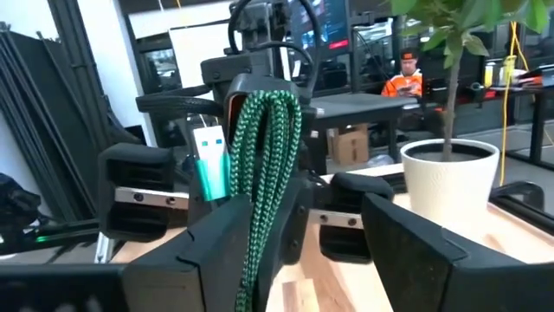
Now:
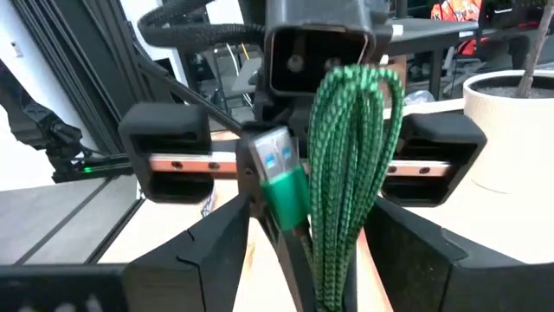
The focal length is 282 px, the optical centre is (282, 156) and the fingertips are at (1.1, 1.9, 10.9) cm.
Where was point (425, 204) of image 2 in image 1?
[359, 259]
